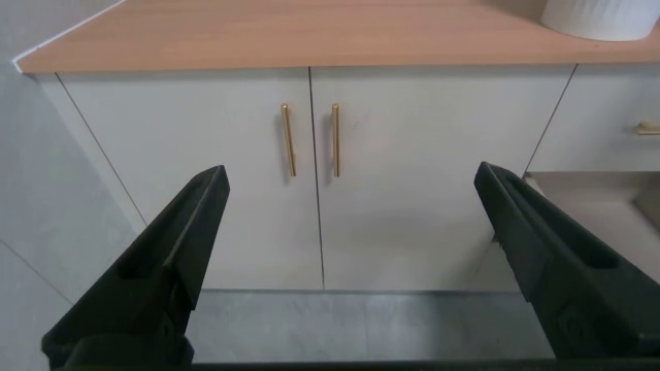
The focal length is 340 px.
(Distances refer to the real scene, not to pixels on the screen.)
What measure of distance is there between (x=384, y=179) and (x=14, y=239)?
627 mm

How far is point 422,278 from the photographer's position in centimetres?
92.1

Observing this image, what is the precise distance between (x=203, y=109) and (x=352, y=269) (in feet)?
1.810

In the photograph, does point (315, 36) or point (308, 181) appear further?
point (308, 181)

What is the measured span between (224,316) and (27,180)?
2.162ft

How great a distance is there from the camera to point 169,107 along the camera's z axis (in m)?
0.557

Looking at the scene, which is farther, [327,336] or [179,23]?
[327,336]

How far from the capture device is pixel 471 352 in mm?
924

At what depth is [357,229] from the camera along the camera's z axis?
30.35 inches

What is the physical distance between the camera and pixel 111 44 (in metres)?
0.544

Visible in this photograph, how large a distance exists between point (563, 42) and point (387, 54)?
0.933 ft

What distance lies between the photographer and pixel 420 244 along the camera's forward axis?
81.2cm

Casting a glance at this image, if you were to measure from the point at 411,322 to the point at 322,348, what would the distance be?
0.278 meters

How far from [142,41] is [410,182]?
544 mm

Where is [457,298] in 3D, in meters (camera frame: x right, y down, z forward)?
(0.399, 0.337, 1.046)

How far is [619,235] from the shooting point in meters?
0.752

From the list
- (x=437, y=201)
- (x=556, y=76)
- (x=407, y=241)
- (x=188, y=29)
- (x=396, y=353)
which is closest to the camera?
(x=556, y=76)

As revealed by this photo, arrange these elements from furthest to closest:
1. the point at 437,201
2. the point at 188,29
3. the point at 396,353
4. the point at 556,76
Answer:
1. the point at 396,353
2. the point at 437,201
3. the point at 188,29
4. the point at 556,76

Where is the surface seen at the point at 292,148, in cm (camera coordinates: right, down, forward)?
(-6.6, -7.3, 57.5)

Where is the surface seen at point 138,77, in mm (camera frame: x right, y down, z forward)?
(-304, -181, 520)

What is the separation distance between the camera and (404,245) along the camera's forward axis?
2.668 ft

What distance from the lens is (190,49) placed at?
512 mm

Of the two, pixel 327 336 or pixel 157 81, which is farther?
pixel 327 336
